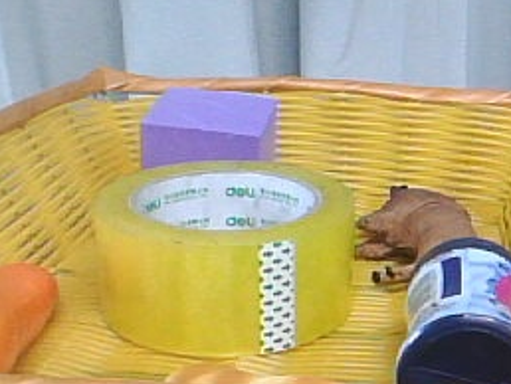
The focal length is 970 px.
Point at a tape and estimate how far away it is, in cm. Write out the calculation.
Pixel: (224, 258)
Opposite edges: (100, 259), (351, 259)
Size in pixels = 351 - 100 = 251 px
True size ~ 10.1 cm
Distance = focal length * true size / size in pixels = 970 * 10.1 / 251 = 39.0 cm
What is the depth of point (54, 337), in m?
0.397
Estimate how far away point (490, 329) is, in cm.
30.3
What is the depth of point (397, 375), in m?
0.316
